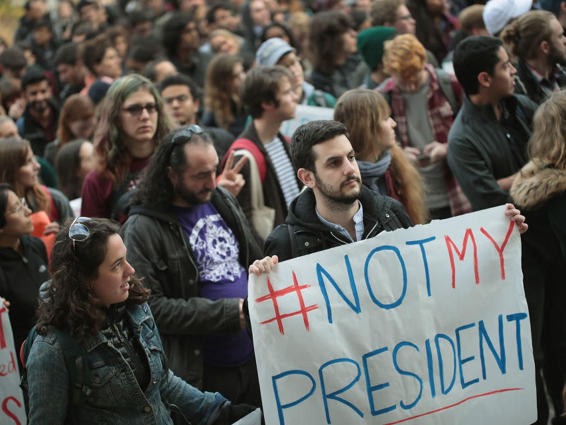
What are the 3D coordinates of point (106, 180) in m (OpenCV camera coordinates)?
(-1.19, -0.22, 4.77)

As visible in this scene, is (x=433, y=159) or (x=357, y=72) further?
(x=357, y=72)

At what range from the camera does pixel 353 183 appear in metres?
3.24

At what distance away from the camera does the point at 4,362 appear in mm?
3826

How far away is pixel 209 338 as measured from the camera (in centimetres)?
396

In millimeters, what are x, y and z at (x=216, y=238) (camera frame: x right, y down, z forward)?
(-369, 146, 3950)

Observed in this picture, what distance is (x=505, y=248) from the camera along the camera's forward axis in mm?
3403

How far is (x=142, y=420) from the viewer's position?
2.93 m

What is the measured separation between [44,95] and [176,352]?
18.1 feet

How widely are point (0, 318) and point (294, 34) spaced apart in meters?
7.93

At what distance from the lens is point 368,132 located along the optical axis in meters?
4.18

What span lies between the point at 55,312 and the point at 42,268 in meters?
1.57

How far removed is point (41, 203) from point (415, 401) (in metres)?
3.08

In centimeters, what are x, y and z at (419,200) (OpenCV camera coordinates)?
(83, -7, 434)

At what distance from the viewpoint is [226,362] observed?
3.95 meters

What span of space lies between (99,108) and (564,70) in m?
3.75

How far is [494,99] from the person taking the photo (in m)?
4.69

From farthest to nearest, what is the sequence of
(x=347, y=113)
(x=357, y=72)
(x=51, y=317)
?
(x=357, y=72)
(x=347, y=113)
(x=51, y=317)

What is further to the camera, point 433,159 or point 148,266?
point 433,159

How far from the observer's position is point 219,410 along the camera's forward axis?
318 centimetres

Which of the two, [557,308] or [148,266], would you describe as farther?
[557,308]

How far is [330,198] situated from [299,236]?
23 centimetres

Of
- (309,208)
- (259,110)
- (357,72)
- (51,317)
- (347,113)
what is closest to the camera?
(51,317)
